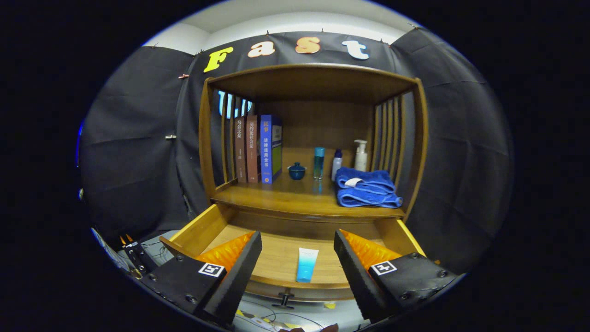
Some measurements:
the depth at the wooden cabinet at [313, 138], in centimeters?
63.0 centimeters
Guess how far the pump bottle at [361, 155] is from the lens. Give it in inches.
20.8 inches
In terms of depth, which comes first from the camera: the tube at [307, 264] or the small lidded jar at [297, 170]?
The tube
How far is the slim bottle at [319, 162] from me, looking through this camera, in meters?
0.554 meters
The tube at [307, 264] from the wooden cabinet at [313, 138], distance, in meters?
0.536 meters
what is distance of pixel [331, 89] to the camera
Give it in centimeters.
38.8 centimeters
